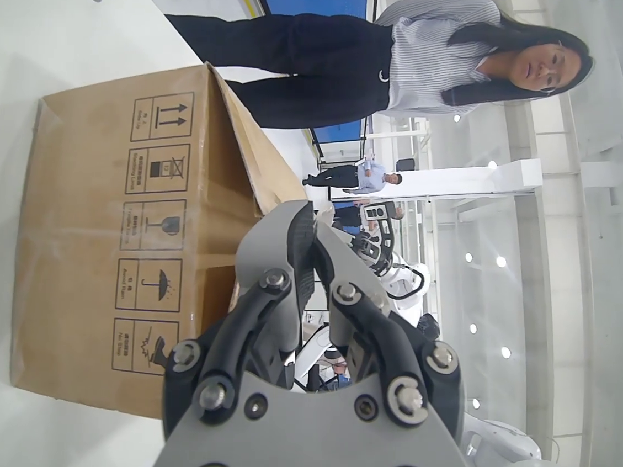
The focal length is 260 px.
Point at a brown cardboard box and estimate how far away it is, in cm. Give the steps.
Position in the image: (117, 233)
Edges: (123, 412), (187, 67)
Span in the image = sqrt((187 - 123)^2 + (412 - 67)^2) = 351 px
Real span ≈ 22.9 cm
Distance = focal length * real span / span in the image = 260 * 22.9 / 351 = 17.0 cm
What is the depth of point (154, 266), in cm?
16.0
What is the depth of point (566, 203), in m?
3.993
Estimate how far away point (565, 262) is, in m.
3.907
